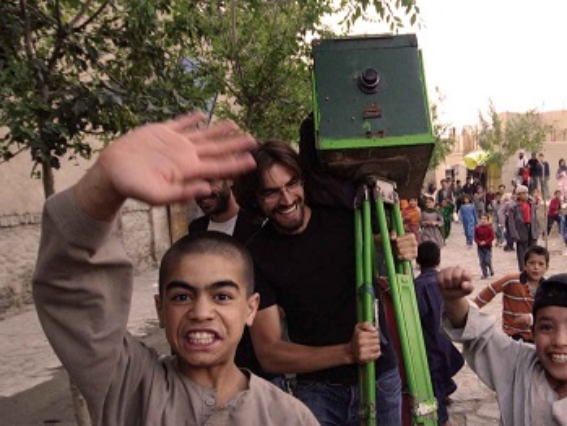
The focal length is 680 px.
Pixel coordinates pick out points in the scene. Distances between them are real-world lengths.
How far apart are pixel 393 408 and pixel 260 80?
896cm

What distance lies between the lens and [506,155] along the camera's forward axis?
134 feet

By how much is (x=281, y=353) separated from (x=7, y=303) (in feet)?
31.7

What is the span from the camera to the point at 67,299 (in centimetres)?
144

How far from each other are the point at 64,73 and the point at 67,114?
0.43 meters

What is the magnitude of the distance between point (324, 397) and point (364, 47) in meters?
1.36

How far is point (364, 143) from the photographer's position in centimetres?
241

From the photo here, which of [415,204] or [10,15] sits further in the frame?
[415,204]

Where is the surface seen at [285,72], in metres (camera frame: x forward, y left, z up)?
(11.30, -0.06, 2.30)

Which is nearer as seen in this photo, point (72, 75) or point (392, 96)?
point (392, 96)

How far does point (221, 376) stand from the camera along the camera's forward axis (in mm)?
1679

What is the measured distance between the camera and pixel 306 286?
2693mm

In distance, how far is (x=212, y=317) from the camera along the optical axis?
1.64m

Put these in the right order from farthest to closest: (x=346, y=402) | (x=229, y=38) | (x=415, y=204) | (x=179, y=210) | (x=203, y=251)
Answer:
1. (x=179, y=210)
2. (x=229, y=38)
3. (x=415, y=204)
4. (x=346, y=402)
5. (x=203, y=251)

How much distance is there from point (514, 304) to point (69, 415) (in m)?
4.03

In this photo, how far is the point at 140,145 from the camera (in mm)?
1346

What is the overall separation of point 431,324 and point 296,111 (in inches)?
330

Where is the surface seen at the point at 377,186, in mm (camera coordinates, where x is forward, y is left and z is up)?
(2507, -354, 99)

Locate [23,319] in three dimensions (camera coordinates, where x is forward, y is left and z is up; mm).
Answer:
(10883, 3790, -1587)

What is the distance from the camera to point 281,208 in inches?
103

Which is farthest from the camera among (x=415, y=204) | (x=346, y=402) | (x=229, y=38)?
(x=229, y=38)

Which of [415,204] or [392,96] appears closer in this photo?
[392,96]

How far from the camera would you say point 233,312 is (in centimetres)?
168
